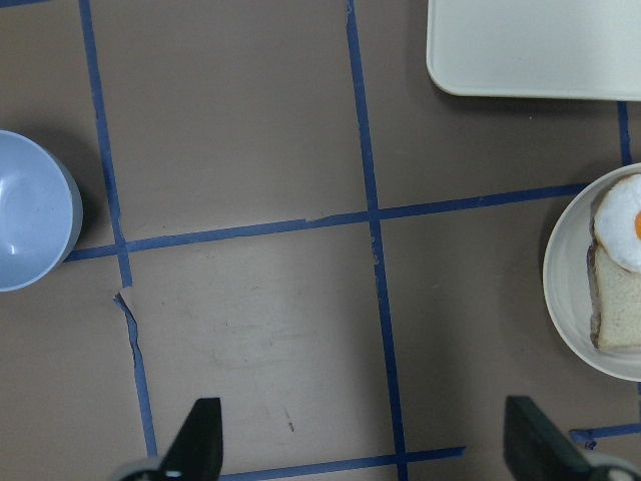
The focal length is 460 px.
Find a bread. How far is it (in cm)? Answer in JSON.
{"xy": [617, 286], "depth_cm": 42.0}
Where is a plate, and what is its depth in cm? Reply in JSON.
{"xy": [566, 288], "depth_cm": 43.4}
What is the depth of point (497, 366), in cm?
44.6
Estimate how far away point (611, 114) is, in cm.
42.9
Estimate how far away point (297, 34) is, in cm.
42.6
